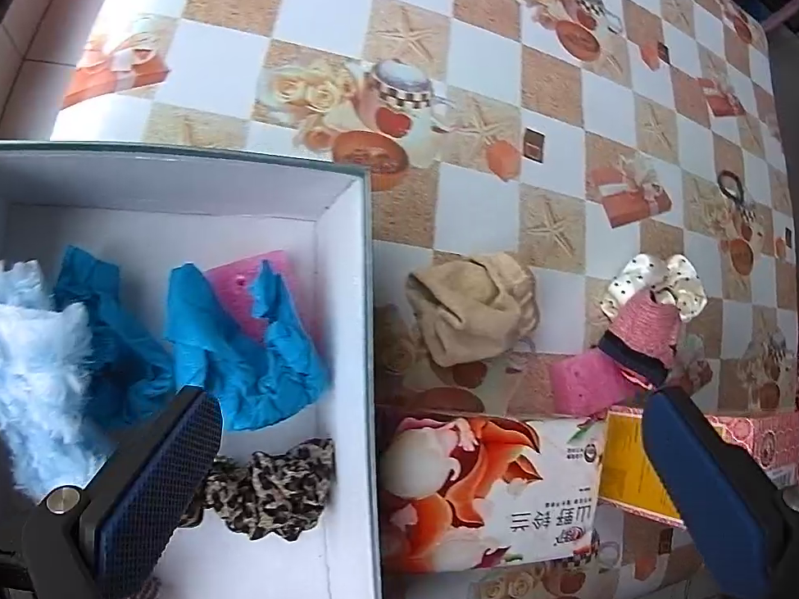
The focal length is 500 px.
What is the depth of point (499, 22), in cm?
38.8
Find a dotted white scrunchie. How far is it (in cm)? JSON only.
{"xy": [683, 288], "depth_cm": 36.2}
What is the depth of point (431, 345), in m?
0.290
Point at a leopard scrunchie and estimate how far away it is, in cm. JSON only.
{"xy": [272, 483], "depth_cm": 21.0}
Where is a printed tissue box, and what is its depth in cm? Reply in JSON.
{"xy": [492, 499], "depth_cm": 24.7}
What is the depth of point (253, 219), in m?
0.282
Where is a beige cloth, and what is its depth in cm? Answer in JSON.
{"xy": [472, 304], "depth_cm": 28.1}
